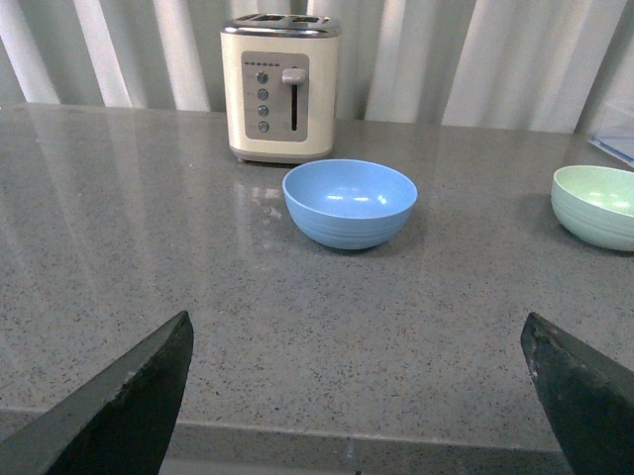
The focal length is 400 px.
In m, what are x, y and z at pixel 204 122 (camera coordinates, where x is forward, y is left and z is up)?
(0.750, 0.214, 0.231)

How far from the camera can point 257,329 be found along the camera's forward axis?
29.8cm

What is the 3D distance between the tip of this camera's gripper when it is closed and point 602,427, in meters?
0.06

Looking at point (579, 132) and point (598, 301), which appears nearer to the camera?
point (598, 301)

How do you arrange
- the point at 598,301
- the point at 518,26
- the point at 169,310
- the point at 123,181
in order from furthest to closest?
the point at 518,26 → the point at 123,181 → the point at 598,301 → the point at 169,310

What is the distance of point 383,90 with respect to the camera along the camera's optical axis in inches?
29.98

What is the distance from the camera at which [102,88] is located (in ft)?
2.63

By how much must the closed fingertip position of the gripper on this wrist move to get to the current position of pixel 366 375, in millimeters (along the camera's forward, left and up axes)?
(165, -24, -68)

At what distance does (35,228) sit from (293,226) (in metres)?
0.27

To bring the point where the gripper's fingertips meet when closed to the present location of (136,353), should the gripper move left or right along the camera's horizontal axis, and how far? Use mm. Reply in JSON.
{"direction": "left", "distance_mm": 46}

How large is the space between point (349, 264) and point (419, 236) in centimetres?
9.7

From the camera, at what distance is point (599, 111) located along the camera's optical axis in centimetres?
77.6

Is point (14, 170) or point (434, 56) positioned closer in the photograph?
point (14, 170)

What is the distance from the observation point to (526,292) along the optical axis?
34.6 cm

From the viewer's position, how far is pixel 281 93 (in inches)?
19.75

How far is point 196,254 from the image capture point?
378mm

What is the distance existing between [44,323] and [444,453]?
0.967 ft

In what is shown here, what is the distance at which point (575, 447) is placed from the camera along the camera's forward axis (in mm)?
83

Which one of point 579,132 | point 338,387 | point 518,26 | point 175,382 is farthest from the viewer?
point 579,132

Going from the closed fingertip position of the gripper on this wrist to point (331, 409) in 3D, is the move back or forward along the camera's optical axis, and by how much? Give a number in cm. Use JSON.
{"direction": "forward", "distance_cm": 14.3}

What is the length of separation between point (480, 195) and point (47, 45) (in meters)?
0.86

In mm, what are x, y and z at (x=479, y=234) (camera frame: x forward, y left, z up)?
(430, -178, 10)

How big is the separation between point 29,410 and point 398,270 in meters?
0.29

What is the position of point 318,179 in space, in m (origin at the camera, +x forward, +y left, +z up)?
(0.445, -0.002, 0.072)

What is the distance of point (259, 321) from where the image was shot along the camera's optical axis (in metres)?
0.31

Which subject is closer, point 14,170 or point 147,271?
point 147,271

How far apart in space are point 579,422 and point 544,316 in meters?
0.28
